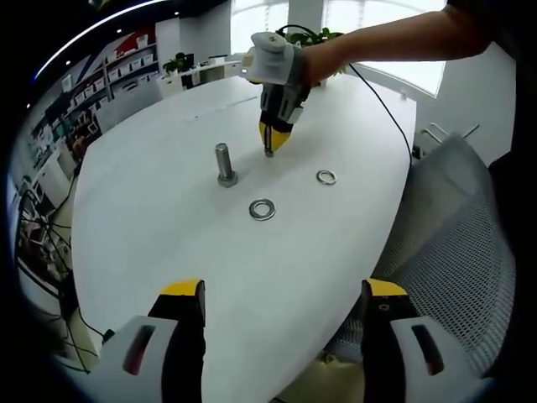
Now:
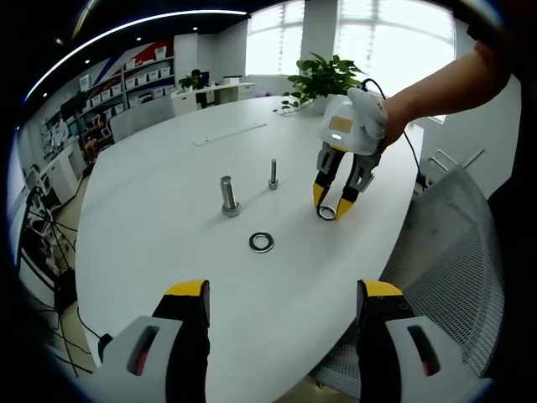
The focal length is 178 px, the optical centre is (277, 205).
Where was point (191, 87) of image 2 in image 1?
[176, 71]
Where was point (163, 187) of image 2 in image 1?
[154, 166]
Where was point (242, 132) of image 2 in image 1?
[233, 105]
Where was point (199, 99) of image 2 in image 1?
[184, 82]
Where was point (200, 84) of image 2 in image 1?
[184, 67]
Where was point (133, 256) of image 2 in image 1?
[129, 240]
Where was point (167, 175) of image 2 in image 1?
[158, 154]
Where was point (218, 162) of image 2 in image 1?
[210, 135]
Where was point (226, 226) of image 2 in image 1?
[223, 195]
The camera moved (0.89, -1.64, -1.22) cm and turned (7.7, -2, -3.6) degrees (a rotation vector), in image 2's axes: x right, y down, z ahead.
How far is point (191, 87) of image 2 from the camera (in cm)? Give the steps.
Same point in image 1: (176, 71)
Lens distortion: too large to triangulate
Depth ≈ 216.6 cm
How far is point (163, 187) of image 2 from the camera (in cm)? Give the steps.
Same point in image 1: (154, 166)
Lens distortion: too large to triangulate
Depth ≈ 33.4 cm
